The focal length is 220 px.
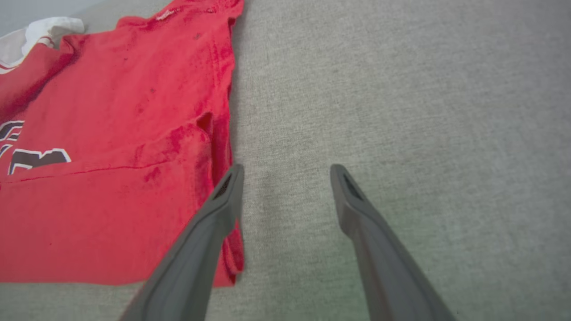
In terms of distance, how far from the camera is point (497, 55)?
133 millimetres

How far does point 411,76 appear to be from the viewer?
5.45 inches

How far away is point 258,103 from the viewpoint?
0.152 metres

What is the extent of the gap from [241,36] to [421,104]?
0.147m

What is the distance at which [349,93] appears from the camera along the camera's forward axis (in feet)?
0.466

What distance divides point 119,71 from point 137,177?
12.0 centimetres

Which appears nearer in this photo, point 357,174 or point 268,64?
point 357,174

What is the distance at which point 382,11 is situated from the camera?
16.3 centimetres

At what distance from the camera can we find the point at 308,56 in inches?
6.24

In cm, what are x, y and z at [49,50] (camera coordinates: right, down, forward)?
(-24.4, -11.1, 21.2)

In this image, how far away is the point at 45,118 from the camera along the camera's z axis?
198mm

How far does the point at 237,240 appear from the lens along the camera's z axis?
12.3cm

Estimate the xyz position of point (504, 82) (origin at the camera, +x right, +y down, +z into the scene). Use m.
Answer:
(0.133, -0.045, 0.126)

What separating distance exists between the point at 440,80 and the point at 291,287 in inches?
5.95

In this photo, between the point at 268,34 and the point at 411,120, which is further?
the point at 268,34

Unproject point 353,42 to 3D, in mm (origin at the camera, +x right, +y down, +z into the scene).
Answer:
(50, -83, 157)

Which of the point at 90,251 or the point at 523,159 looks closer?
the point at 523,159

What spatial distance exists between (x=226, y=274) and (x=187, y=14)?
22.7 cm

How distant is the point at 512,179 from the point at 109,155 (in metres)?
0.250

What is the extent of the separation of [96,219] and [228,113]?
11.5 cm

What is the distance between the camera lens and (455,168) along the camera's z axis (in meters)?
0.116
